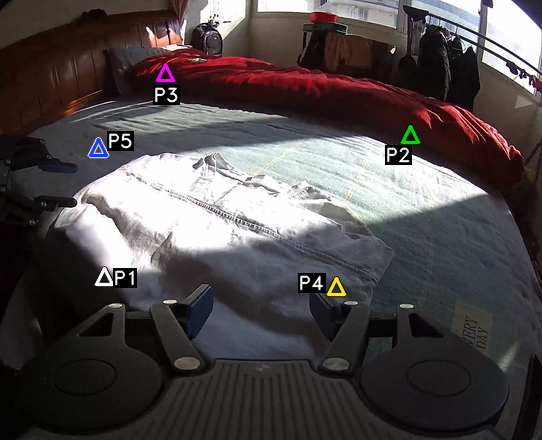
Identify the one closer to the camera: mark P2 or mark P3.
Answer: mark P2
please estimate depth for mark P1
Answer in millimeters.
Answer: 248
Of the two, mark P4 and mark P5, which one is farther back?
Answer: mark P5
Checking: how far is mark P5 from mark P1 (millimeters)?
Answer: 464
